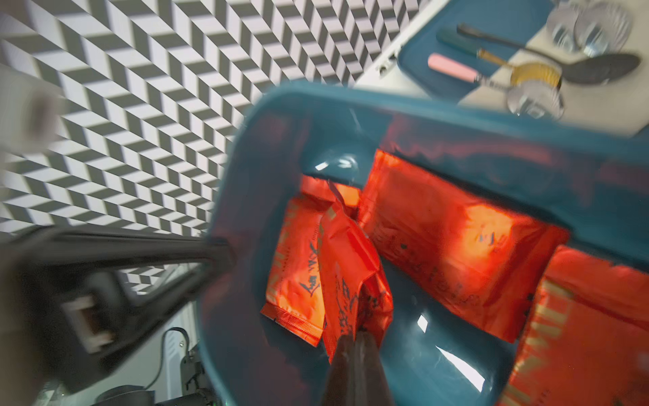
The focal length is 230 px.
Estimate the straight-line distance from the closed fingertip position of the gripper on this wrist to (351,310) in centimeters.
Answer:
1.9

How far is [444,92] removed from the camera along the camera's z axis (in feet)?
0.992

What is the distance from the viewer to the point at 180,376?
343 mm

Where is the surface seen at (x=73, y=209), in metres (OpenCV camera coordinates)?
(-0.425, 0.000, 0.369)

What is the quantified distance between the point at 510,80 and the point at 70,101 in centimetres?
53.3

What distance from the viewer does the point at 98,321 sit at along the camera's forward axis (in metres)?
0.113

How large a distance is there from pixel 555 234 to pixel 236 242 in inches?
7.29

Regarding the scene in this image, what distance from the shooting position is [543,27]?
0.260 metres

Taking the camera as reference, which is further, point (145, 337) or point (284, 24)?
point (284, 24)

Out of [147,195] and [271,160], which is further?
[147,195]

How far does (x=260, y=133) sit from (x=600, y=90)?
1.009 feet

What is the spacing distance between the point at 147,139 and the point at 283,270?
34.6cm

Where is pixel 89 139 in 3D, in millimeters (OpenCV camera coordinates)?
(-347, -92, 320)

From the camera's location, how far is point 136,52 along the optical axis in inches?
11.36

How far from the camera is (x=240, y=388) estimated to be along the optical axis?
139 millimetres

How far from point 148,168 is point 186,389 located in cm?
33.0

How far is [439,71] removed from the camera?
1.039 ft

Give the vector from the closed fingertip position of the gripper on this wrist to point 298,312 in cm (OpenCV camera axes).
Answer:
(-2.7, 2.0, 7.1)

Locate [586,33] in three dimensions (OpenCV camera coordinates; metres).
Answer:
(0.249, -0.164, 0.224)

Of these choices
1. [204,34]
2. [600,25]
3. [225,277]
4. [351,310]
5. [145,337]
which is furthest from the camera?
[204,34]

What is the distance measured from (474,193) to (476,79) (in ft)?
0.762

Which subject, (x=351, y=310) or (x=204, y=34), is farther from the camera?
(x=204, y=34)

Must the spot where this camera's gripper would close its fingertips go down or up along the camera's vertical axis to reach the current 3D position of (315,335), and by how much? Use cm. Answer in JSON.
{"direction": "down", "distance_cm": 3.5}

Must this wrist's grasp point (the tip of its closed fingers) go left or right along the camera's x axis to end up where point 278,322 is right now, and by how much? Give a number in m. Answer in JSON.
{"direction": "left", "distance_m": 0.044}

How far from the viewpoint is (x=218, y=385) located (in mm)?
134

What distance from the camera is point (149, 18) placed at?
275 millimetres

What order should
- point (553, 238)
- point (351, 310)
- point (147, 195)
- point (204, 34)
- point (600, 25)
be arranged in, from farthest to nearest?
1. point (147, 195)
2. point (204, 34)
3. point (600, 25)
4. point (553, 238)
5. point (351, 310)
